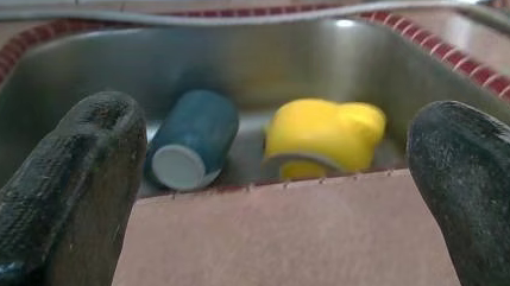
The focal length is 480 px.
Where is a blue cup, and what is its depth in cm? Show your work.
Position in the image: (187, 153)
Opposite edges: (162, 125), (226, 157)
Apparent span = √((226 - 162)² + (157 - 125)²) = 72 px
Real span ≈ 7.3 cm
Distance = focal length × real span / apparent span = 480 × 7.3 / 72 = 48.7 cm
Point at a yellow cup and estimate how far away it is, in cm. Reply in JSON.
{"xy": [342, 134], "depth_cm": 43.0}
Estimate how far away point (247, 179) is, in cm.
49.2
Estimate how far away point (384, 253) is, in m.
0.20
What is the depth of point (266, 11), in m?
0.56
